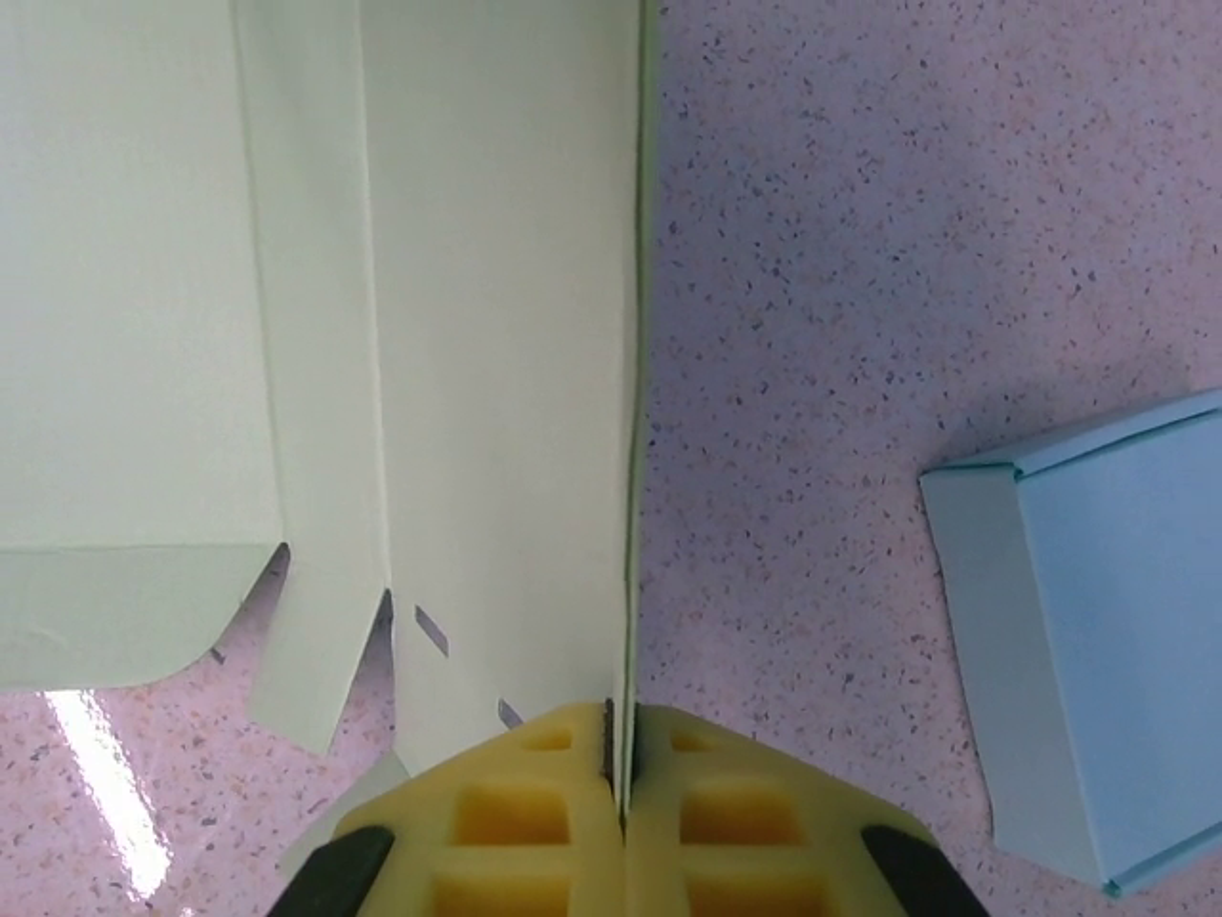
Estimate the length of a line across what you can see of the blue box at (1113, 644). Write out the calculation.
Real span ≈ 15.4 cm
Opposite edges: (1069, 431), (1162, 874)
Apparent span = √((1162 − 1069)² + (874 − 431)²) = 453 px
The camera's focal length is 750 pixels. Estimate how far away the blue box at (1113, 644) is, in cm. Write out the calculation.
Depth = focal length × real span / apparent span = 750 × 15.4 / 453 = 25.5 cm
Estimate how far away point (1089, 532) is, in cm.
24.8
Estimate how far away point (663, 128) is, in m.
0.257
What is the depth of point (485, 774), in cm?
7.2
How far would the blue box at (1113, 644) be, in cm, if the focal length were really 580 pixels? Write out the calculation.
Depth = focal length × real span / apparent span = 580 × 15.4 / 453 = 19.7 cm
